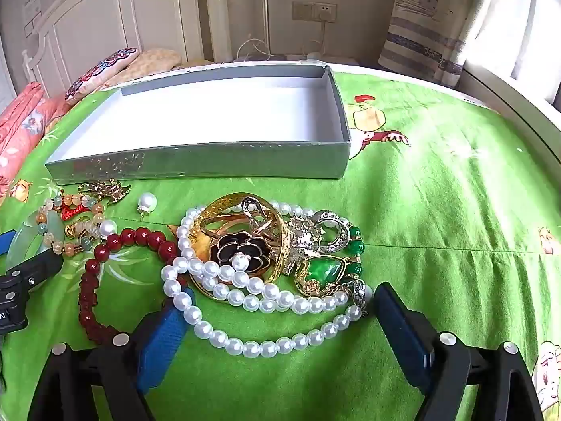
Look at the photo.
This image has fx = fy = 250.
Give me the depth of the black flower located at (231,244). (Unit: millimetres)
about 114 millimetres
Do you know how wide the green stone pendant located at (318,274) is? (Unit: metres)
about 0.024 metres
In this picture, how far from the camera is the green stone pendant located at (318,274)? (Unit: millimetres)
about 119 millimetres
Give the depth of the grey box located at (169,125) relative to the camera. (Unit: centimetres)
about 22.2 centimetres
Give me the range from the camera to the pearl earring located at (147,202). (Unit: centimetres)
about 14.7 centimetres
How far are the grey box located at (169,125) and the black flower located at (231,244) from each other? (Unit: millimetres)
about 183 millimetres
